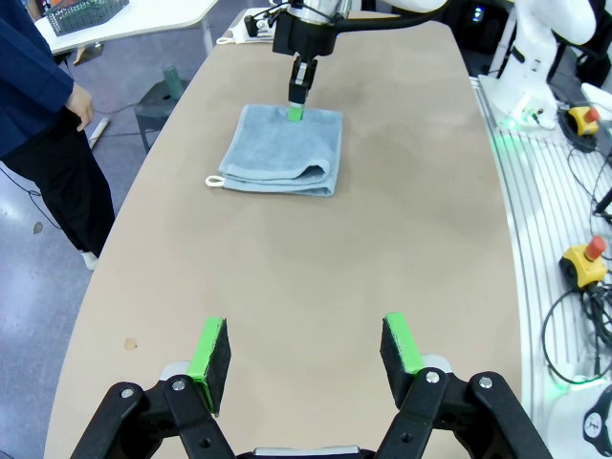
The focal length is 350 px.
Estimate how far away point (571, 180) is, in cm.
69.0
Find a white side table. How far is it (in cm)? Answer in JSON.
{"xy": [153, 15], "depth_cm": 91.9}
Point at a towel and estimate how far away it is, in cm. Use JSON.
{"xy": [283, 152], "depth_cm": 53.9}
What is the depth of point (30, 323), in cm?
127.6
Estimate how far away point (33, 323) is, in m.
1.277
